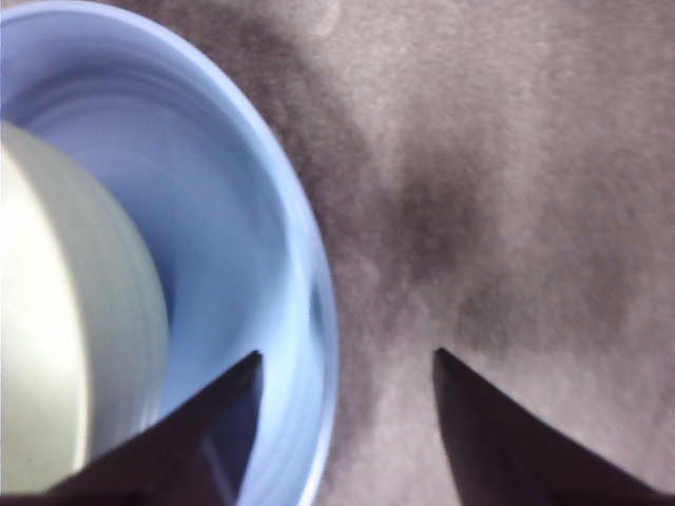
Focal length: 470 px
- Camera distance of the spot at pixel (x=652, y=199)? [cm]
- About 12.0 cm.
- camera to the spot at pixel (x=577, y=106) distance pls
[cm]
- About 12.4 cm.
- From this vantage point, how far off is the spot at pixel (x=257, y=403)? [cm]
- About 11.6 cm.
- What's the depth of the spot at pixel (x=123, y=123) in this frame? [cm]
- About 16.6 cm.
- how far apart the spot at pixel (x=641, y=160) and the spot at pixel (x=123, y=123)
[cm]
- About 16.0 cm.
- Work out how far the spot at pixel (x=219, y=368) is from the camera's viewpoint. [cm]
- About 15.9 cm.
